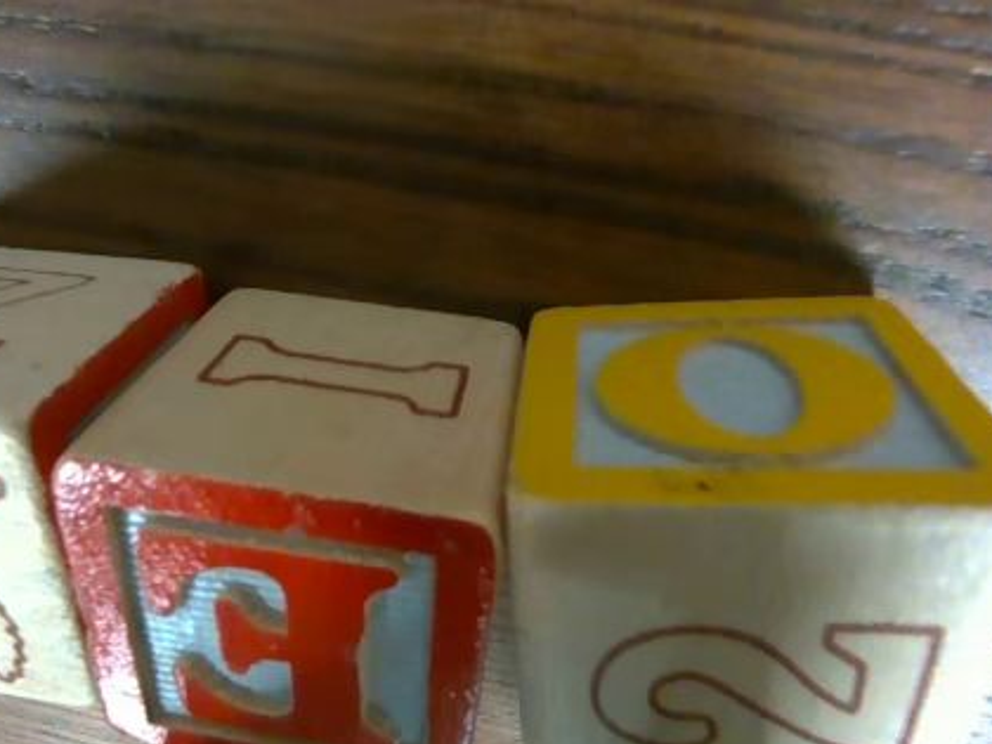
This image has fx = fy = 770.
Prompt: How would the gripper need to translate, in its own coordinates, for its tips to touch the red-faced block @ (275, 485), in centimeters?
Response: Left 0.8 centimeters; up 4.7 centimeters; back 2.9 centimeters

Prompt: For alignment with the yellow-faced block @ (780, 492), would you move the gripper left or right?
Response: Right

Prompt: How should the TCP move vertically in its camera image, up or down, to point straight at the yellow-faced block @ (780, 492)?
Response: Up

